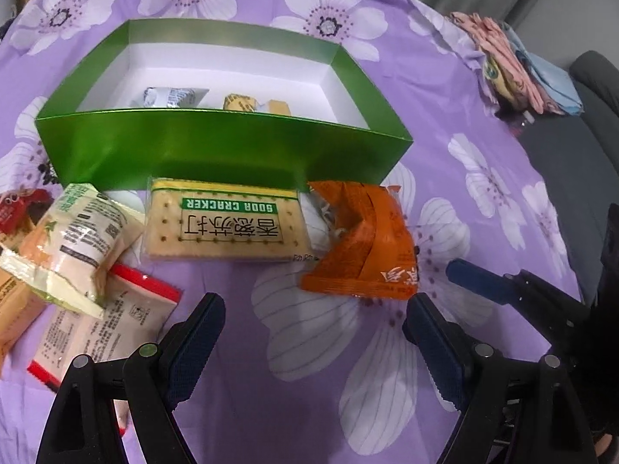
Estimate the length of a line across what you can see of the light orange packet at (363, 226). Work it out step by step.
Physical size ≈ 7.2 cm
Endpoints: (358, 295), (367, 184)
Size in pixels = √((367 - 358)² + (295 - 184)²) = 111 px
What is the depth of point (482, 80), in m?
0.541
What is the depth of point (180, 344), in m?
0.072
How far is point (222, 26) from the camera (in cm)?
22.6
